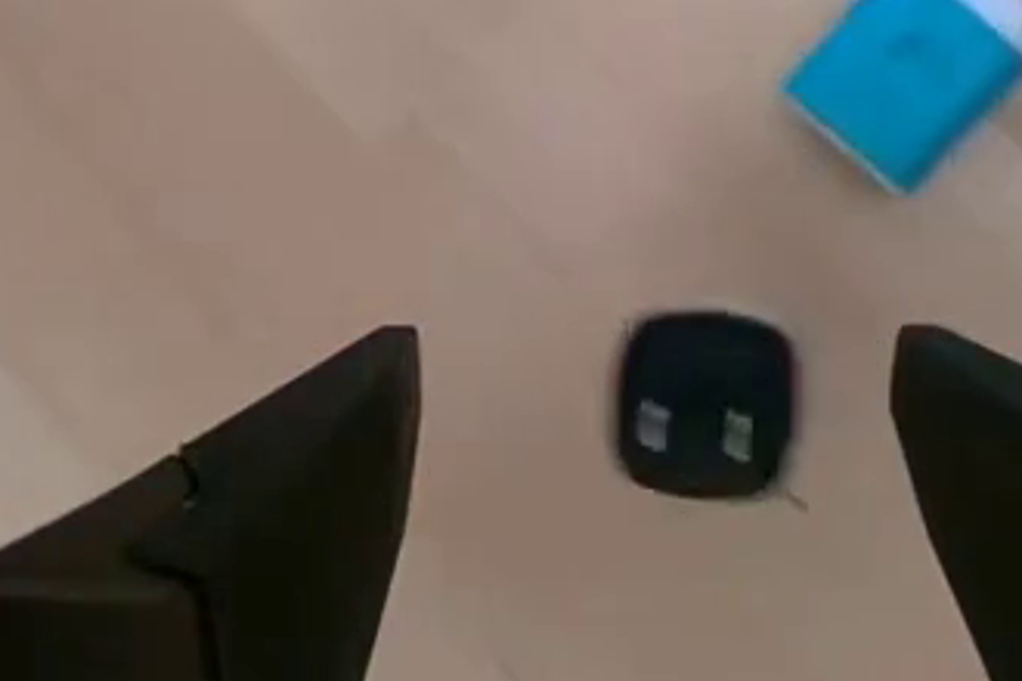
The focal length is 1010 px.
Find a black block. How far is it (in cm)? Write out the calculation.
Position in the image: (704, 403)
Edges: (707, 311), (707, 499)
Span in pixels = 499 - 311 = 188 px
True span: about 3.1 cm
Distance = focal length * true span / span in pixels = 1010 * 3.1 / 188 = 16.7 cm
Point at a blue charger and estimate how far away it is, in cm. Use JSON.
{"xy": [912, 60], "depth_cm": 15.8}
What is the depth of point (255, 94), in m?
0.21
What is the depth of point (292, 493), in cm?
7.0
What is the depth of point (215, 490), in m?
0.07
